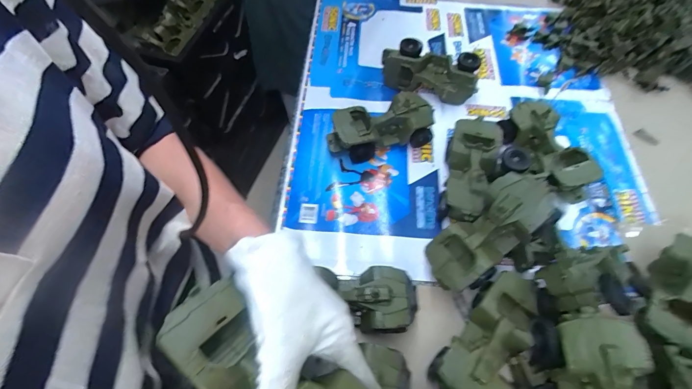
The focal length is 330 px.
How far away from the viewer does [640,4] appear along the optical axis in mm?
716

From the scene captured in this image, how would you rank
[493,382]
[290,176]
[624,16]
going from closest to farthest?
[493,382]
[290,176]
[624,16]

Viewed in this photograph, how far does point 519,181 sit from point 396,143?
0.230 m

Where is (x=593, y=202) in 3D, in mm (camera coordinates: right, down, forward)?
(418, 13, 564)

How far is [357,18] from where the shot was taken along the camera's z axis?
0.793 m

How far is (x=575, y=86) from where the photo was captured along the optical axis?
70.3 cm

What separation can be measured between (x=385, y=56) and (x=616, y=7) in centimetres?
54.1

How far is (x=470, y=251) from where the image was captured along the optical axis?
1.469 ft

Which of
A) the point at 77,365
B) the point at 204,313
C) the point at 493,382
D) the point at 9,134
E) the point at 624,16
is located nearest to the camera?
the point at 9,134

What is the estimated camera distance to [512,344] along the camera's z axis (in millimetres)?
425

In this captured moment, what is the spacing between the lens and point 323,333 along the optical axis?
0.253 m

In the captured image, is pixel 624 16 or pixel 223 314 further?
pixel 624 16

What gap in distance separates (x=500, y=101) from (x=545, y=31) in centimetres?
24.5

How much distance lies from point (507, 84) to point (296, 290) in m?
0.663

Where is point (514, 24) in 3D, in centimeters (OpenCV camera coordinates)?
(38.9, -39.1, 77.1)

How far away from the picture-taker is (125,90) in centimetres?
29.5

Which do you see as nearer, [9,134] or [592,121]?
[9,134]

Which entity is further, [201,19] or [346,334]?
[201,19]

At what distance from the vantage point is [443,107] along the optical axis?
669mm

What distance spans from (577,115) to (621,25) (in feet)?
0.776

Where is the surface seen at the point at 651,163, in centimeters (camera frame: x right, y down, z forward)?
(65.2, -6.6, 71.5)

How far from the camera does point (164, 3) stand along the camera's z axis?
887 mm

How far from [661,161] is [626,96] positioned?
158 millimetres
